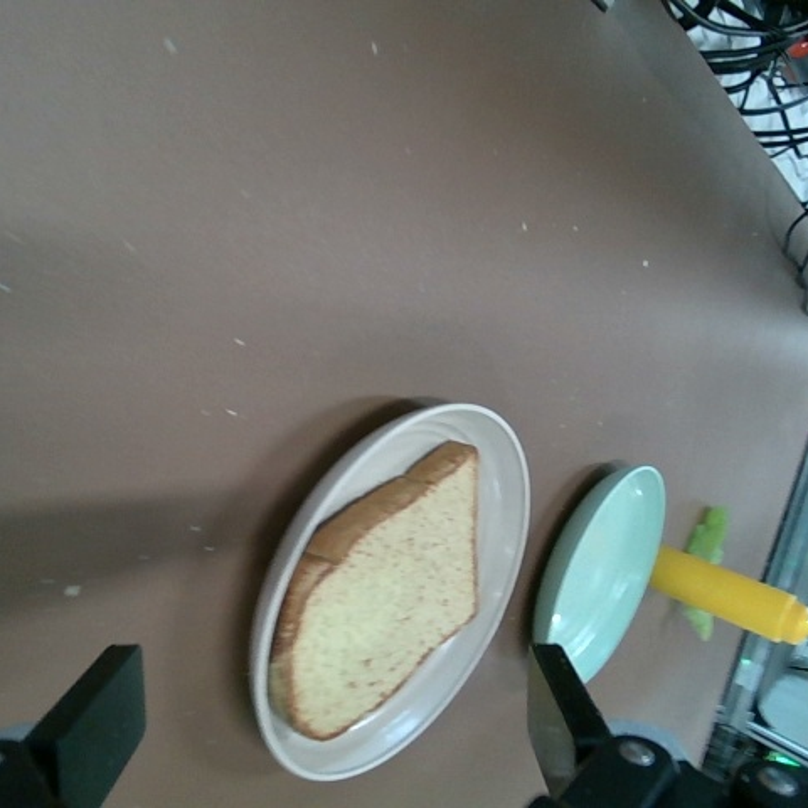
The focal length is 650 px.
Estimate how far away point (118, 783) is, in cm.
25.9
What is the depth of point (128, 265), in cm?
20.7
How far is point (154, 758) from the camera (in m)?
0.27
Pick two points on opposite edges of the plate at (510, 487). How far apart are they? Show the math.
Real size: about 19.9 cm
Opposite edges: (295, 775), (479, 406)
Size in pixels = sqrt((479 - 295)^2 + (775 - 406)^2) = 412 px
